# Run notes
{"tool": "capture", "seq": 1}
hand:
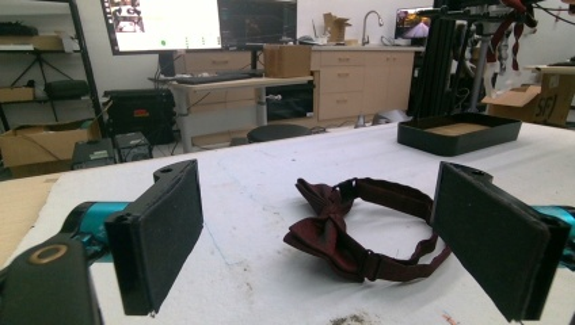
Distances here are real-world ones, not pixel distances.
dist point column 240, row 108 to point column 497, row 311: 79 inches
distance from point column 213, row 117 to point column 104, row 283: 73 inches
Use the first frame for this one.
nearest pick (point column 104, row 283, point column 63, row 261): Point column 63, row 261
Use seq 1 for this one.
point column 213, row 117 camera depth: 77 inches
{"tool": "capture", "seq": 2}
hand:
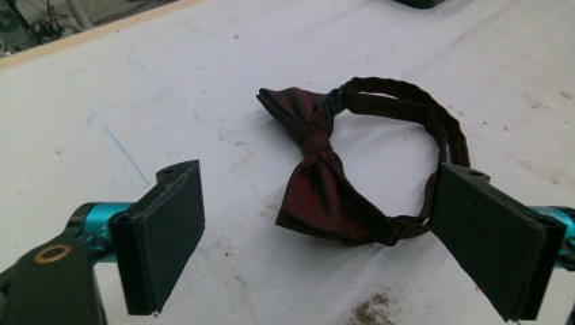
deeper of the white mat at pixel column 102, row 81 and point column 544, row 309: The white mat at pixel column 102, row 81
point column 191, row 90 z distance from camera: 9 inches
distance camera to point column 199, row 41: 11 inches
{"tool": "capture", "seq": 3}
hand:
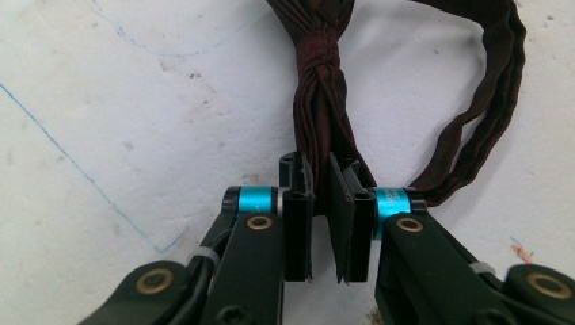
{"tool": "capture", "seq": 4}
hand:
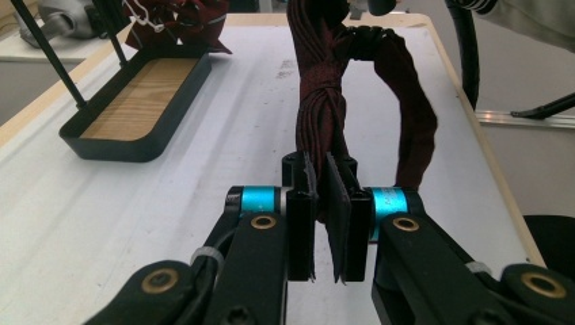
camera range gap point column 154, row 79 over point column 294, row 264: 12 inches
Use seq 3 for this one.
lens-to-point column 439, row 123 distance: 5 inches
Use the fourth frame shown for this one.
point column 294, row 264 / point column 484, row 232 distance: 8 inches
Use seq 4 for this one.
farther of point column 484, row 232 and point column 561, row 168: Point column 561, row 168
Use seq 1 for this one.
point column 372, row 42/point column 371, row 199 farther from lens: Point column 372, row 42
